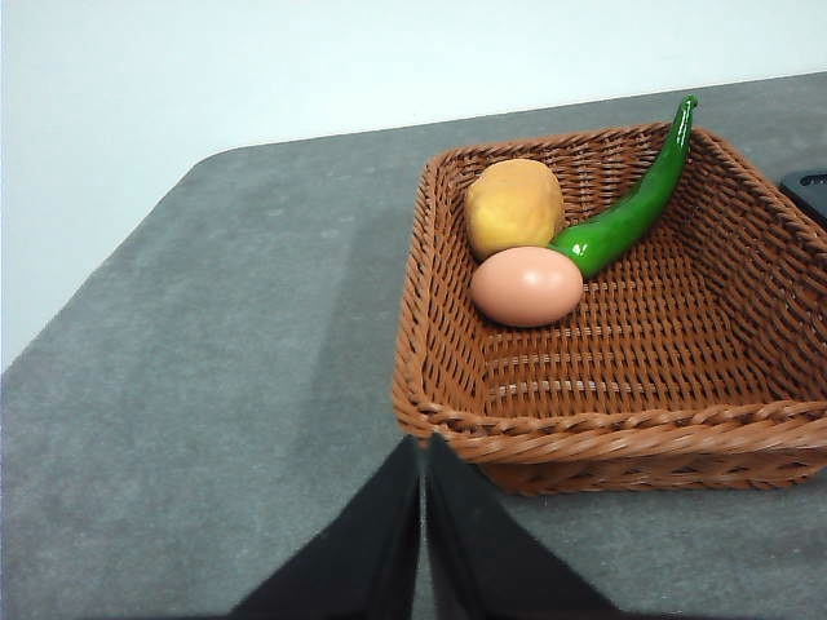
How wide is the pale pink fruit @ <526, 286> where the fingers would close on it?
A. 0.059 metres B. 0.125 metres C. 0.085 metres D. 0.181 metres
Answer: A
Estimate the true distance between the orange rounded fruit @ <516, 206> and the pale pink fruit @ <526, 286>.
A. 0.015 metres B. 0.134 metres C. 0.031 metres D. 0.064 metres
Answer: D
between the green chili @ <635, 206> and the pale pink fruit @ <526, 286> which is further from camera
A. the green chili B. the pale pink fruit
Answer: A
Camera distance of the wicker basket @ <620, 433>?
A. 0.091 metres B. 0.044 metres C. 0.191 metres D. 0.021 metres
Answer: C
